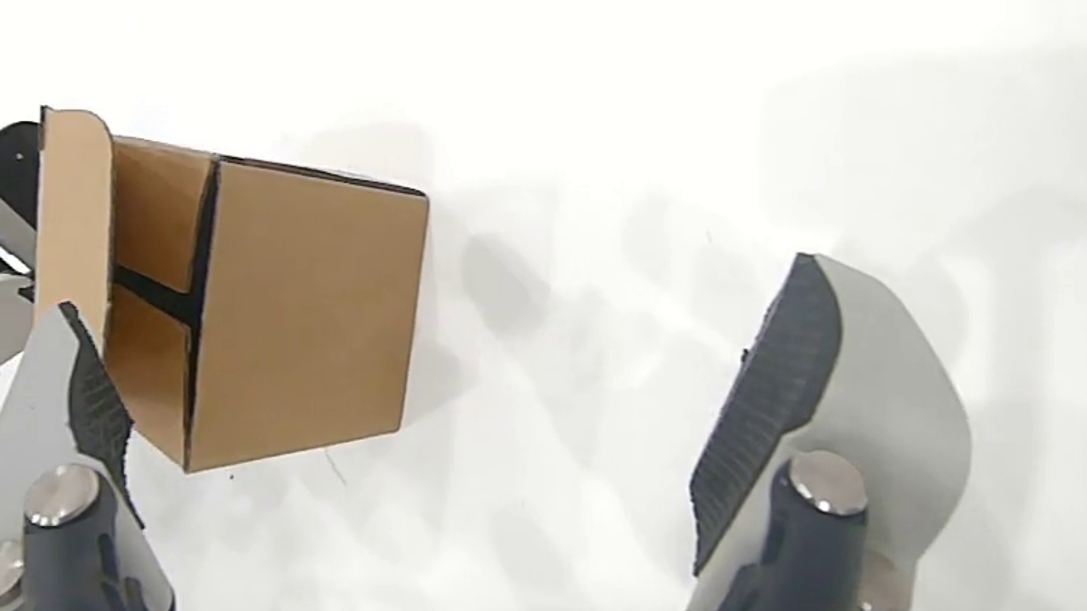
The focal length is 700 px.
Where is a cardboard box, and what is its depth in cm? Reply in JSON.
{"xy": [248, 300], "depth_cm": 18.7}
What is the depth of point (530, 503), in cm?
20.5
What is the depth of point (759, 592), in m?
0.07
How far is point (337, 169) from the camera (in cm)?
26.8
